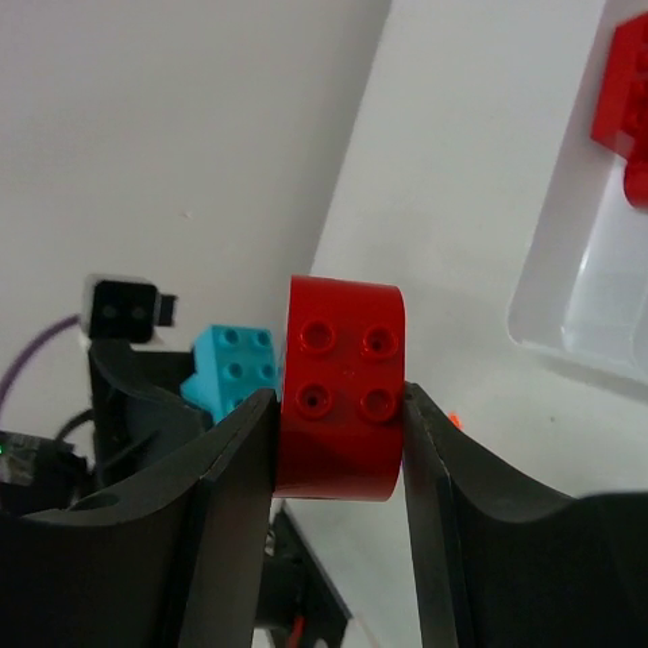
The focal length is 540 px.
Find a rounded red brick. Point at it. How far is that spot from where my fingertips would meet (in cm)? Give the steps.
Where the fingertips would meet: at (340, 396), depth ~ 14.9 cm
Rounded red brick: at (343, 385), depth ~ 13.1 cm
Ahead = object depth - fingertip depth = 13.1 - 14.9 = -1.8 cm
Right of the fingertips ~ 0.1 cm
Down from the fingertips ~ -0.5 cm
Distance = sqrt(ahead**2 + right**2 + down**2) = sqrt((-1.8)**2 + 0.1**2 + (-0.5)**2) = 1.9 cm
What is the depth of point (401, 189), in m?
0.53
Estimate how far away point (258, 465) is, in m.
0.11
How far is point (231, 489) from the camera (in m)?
0.09
